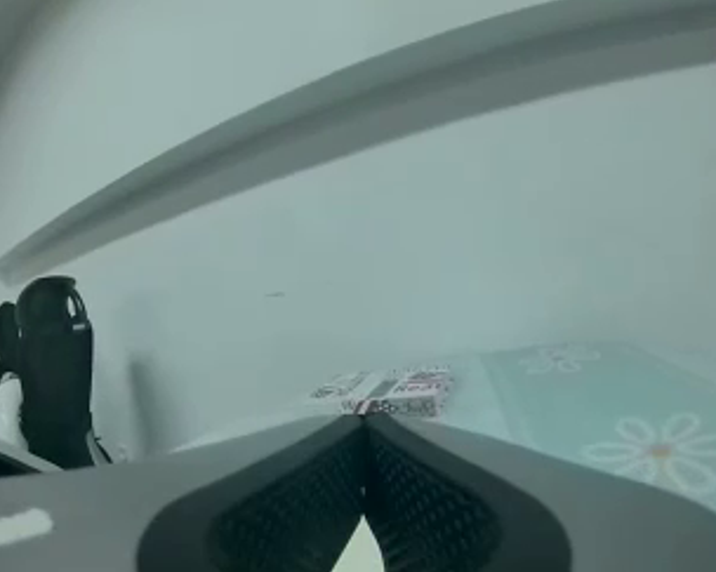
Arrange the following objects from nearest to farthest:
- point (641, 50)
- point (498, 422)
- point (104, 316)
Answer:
point (498, 422), point (641, 50), point (104, 316)

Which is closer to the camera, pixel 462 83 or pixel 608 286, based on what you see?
pixel 608 286

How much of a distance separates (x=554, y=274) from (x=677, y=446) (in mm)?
559

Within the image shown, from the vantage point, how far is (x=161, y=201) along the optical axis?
123.8 cm

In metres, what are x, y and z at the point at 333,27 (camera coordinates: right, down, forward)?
(-0.067, -0.649, 0.760)

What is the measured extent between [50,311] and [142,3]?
1.208 meters

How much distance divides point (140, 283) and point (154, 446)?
0.695m

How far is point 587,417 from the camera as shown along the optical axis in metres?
0.402

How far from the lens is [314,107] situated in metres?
0.931

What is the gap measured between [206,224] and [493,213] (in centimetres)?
91.6

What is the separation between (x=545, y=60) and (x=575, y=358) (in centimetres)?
72.6

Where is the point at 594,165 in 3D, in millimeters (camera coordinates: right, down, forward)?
(565, -276, 718)

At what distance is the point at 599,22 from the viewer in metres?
0.644

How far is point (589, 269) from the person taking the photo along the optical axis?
746 mm

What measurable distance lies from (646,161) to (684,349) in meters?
0.463

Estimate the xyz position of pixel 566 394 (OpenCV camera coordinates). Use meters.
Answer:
(0.314, 0.171, 0.489)

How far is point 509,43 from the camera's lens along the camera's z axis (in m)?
0.738

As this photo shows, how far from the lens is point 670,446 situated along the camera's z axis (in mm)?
279

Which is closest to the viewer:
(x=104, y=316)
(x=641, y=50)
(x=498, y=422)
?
(x=498, y=422)

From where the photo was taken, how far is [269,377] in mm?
1101

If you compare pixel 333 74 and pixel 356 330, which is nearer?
pixel 333 74

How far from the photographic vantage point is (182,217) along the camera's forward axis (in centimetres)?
119.8

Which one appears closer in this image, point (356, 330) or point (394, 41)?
point (394, 41)
